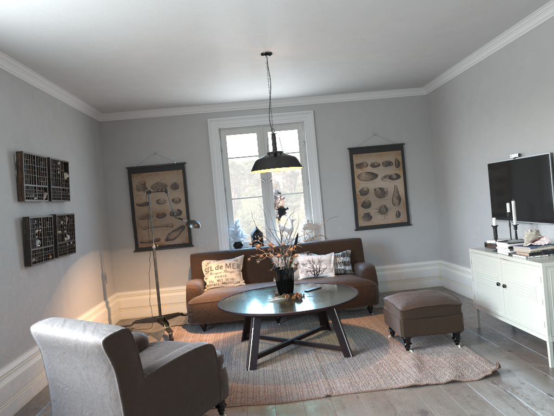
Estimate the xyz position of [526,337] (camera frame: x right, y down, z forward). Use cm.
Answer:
(217, 115, 418)

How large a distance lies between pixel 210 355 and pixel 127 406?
1.98ft

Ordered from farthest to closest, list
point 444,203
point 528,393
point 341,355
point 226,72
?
1. point 444,203
2. point 226,72
3. point 341,355
4. point 528,393

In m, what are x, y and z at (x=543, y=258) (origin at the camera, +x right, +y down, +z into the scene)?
(2.05, 0.41, 3.68)

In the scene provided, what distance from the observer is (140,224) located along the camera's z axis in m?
6.39

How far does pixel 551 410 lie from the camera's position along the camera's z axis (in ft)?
9.30

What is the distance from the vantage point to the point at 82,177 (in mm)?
5556

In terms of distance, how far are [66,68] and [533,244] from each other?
4227mm

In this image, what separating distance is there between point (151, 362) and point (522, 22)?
160 inches

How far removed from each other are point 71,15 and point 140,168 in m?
3.31

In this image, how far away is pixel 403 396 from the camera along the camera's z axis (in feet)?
10.5

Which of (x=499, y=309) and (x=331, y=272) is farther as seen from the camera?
(x=331, y=272)

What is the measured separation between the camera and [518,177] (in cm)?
451

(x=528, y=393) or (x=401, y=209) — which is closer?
(x=528, y=393)

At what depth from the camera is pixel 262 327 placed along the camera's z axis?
524 cm

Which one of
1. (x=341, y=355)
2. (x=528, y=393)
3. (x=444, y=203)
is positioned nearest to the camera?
(x=528, y=393)

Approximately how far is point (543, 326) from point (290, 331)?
2398 mm

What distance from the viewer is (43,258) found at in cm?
420

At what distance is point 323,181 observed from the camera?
21.5ft

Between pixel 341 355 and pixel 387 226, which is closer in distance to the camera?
pixel 341 355

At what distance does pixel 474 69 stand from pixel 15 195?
470cm

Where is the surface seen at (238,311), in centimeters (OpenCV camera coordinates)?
(-32, 89, 401)

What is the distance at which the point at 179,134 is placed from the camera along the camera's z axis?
6.46 m
